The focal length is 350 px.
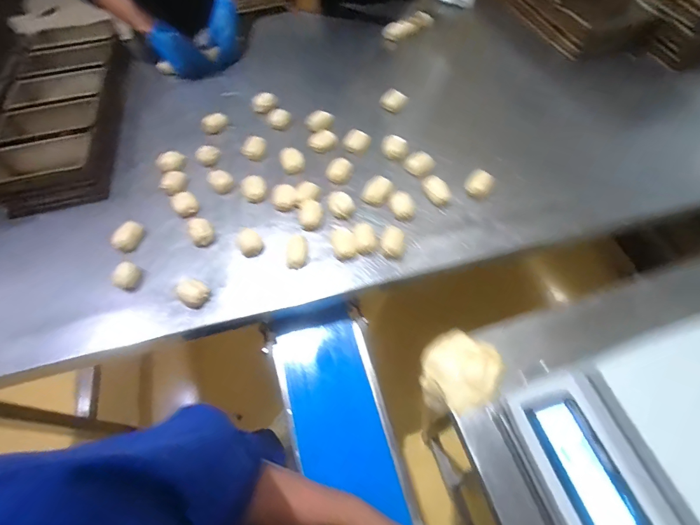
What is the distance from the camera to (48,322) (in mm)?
687

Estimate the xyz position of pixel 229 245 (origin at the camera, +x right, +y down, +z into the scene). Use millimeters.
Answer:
(-242, -34, 712)

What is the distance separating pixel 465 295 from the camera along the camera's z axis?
91.0 cm

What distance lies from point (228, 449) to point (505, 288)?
72.5 cm

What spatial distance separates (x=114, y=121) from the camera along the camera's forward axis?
0.860 m

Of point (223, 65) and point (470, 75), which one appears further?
point (223, 65)

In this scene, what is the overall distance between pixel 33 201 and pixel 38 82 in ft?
1.174

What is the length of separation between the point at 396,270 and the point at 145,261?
19.70 inches

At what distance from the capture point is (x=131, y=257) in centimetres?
70.3

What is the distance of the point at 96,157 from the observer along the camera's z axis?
784 millimetres

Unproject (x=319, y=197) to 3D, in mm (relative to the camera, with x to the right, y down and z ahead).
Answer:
(-64, -138, 751)

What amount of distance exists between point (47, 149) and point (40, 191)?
11.5cm

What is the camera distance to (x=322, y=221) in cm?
71.9

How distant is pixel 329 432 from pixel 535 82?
88.2 centimetres

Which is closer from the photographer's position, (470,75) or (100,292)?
(100,292)

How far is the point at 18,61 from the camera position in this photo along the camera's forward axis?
34.81 inches

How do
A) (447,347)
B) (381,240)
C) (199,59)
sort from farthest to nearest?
(199,59)
(381,240)
(447,347)

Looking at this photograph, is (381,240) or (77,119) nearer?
(381,240)

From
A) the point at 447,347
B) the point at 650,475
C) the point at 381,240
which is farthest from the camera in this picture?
the point at 381,240

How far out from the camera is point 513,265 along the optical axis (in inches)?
33.42

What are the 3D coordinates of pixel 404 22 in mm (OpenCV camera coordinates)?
(159, -695, 1027)

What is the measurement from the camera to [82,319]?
68.3 centimetres

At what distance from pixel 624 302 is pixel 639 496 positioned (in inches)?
10.35
